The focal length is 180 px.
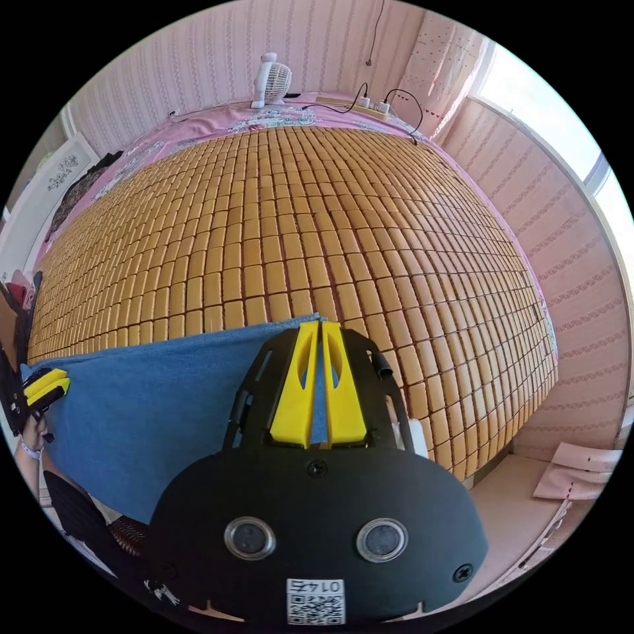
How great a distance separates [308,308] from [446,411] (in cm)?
21.2

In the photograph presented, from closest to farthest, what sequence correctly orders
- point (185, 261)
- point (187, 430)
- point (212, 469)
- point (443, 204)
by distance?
point (212, 469) → point (187, 430) → point (185, 261) → point (443, 204)

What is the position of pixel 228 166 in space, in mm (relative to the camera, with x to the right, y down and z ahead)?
(-196, -344, 290)

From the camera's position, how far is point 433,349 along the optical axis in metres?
0.201

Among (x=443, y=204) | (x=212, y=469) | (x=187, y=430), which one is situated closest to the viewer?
(x=212, y=469)

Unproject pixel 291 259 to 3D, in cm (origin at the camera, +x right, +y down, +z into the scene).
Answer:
(-3.3, -7.9, 22.3)

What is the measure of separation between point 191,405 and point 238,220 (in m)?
0.254

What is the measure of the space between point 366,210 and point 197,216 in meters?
0.280

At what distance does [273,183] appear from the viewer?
0.273 m

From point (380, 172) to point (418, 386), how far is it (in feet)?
1.370

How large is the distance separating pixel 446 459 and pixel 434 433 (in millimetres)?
48

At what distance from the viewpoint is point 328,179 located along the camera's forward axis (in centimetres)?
28.3

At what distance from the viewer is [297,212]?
0.249 meters

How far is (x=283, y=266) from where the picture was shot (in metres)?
0.218

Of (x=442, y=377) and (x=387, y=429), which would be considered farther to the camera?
(x=442, y=377)

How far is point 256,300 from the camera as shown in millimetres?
201

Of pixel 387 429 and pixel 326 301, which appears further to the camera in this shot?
pixel 326 301

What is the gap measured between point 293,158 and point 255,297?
34.4 cm

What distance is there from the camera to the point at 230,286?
204mm

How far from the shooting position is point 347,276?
220 mm

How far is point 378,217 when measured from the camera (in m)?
0.258

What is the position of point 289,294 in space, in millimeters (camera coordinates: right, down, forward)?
(-33, -32, 208)

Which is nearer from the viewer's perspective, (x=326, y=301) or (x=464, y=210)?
(x=326, y=301)
